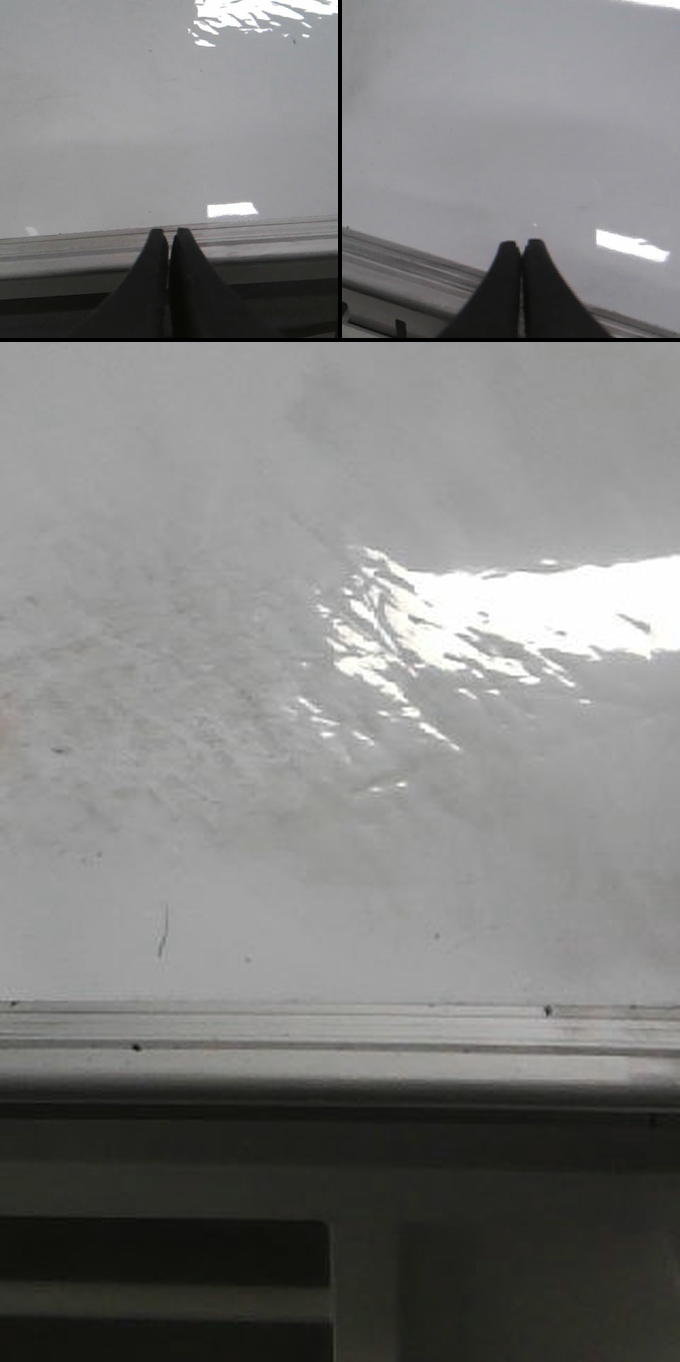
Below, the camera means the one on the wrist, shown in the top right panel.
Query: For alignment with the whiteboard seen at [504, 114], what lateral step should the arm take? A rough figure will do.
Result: 7 mm left
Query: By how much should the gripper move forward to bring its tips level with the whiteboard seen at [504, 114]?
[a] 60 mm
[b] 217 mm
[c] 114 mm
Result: [a]
